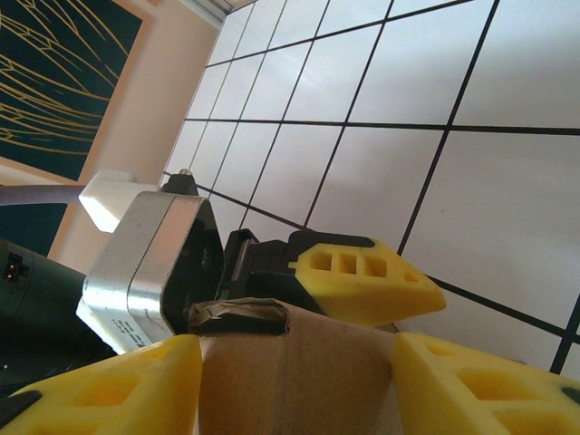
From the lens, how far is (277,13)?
0.483m

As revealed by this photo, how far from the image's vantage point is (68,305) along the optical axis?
0.165m

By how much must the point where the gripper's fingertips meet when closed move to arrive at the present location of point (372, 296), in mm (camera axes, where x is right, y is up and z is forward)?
(33, 2, 61)

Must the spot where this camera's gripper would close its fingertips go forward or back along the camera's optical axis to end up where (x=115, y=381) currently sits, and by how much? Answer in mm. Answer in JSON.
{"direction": "back", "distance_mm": 21}

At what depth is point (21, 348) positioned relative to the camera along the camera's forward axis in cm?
14.9

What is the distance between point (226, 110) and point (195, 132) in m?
0.090

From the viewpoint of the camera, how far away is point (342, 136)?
0.318 meters

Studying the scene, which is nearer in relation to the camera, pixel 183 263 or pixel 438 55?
pixel 183 263

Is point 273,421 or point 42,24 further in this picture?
point 42,24

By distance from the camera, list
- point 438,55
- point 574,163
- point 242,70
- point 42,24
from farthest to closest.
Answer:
point 42,24
point 242,70
point 438,55
point 574,163

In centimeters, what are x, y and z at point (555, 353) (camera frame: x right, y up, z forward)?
(12.4, -6.2, 16.6)

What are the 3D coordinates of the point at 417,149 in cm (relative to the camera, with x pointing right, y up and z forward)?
(9.1, 5.1, 25.5)

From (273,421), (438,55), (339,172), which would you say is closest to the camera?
(273,421)

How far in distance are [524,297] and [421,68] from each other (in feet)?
0.597

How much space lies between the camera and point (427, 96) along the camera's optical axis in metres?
0.261

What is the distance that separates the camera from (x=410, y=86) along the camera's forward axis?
0.276 meters

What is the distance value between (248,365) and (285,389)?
0.034 feet

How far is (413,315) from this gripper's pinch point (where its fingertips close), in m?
0.085

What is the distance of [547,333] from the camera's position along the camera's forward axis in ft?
0.558

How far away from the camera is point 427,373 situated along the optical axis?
0.071 m

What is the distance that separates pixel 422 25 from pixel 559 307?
0.754ft

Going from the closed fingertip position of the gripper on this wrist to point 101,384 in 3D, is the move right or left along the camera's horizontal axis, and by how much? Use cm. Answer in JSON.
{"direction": "left", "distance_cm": 4.0}

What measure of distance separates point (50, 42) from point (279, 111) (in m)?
0.427

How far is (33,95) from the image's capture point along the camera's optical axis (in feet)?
1.844

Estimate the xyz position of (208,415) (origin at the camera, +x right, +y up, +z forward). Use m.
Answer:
(-0.020, -0.047, 0.086)

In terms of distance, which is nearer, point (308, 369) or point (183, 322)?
point (308, 369)

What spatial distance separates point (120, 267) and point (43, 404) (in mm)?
61
